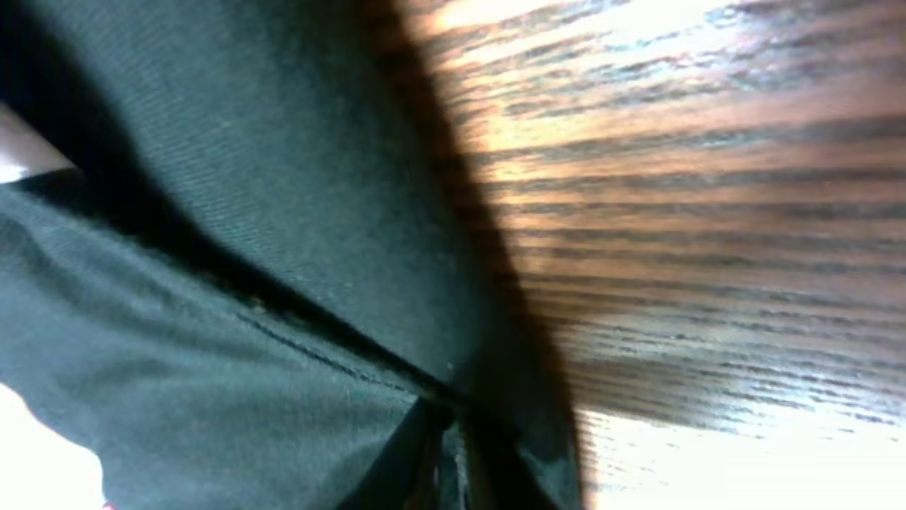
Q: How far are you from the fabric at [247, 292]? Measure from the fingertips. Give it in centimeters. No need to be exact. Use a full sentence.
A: The fabric at [247, 292] sits 5cm from the gripper's fingertips.
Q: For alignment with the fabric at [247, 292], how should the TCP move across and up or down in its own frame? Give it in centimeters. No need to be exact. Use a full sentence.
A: The in-plane displacement from the gripper axis to the fabric at [247, 292] amounts to 4cm left and 2cm up.
